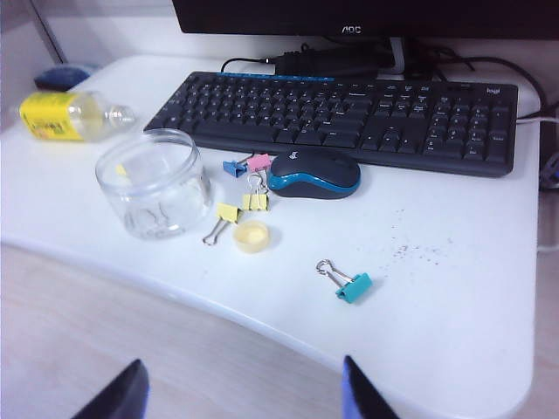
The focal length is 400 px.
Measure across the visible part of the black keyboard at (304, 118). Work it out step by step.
Actual size ≈ 43.5 cm
Endpoints: (159, 110), (514, 131)
Size in pixels = √((514 - 159)² + (131 - 110)²) = 356 px
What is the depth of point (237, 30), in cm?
56.8
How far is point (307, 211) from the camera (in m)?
0.397
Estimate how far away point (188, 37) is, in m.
0.725
